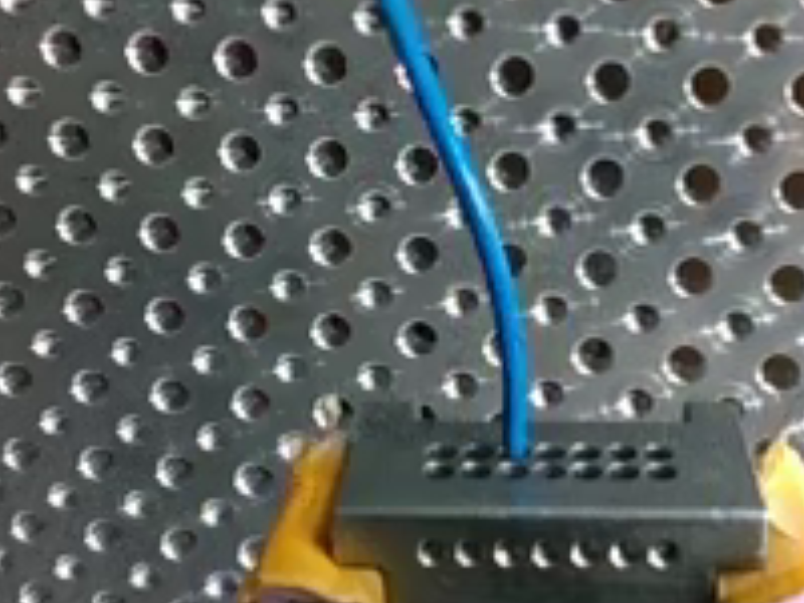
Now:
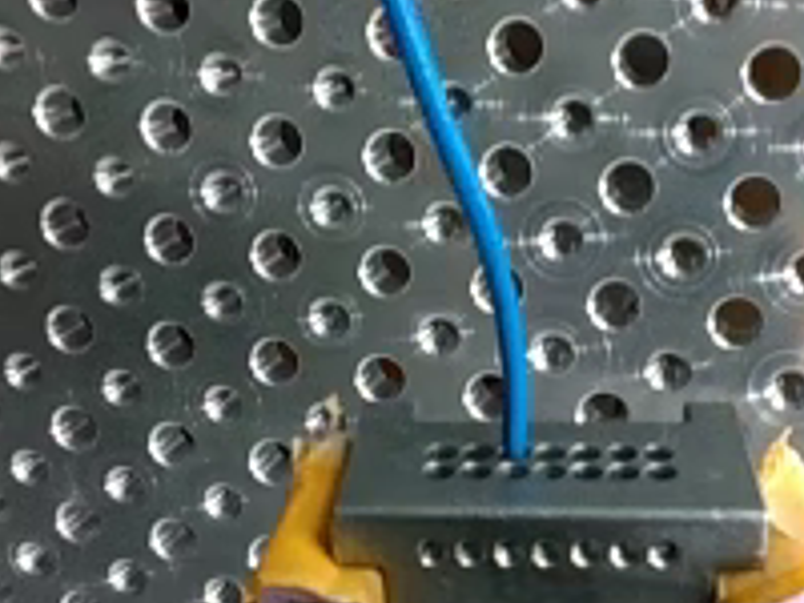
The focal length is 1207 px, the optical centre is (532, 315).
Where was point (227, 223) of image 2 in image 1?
[291, 225]
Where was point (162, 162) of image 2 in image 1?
[238, 180]
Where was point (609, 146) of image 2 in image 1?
[588, 149]
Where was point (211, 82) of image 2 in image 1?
[274, 115]
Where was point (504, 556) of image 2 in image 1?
moved
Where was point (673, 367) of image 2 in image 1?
[647, 317]
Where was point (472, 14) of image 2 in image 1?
[478, 53]
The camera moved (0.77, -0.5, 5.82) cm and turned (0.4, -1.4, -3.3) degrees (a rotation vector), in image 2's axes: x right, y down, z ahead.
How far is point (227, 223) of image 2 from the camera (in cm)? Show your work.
In image 1: (291, 225)
Lens distortion: small
Without the rotation = (291, 225) rotated by (-0.4, 1.4, 3.3) degrees = (327, 221)
Disparity in x = 327 − 227 = 100 px
Pixels from centre = 327 − 532 = -205 px
Depth = (focal length × move right − pixels from centre × move ahead) / disparity = (1207 × 0.77 − (-205) × 5.82) / 100 = (929.39 − (-1193.1)) / 100 = 2122.49 / 100 = 21.2 cm
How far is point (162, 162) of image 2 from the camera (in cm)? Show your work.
In image 1: (238, 180)
Lens distortion: small
Without the rotation = (238, 180) rotated by (-0.4, 1.4, 3.3) degrees = (277, 174)
Disparity in x = 277 − 162 = 115 px
Pixels from centre = 277 − 532 = -255 px
Depth = (focal length × move right − pixels from centre × move ahead) / disparity = (1207 × 0.77 − (-255) × 5.82) / 115 = (929.39 − (-1484.1)) / 115 = 2413.49 / 115 = 21.0 cm
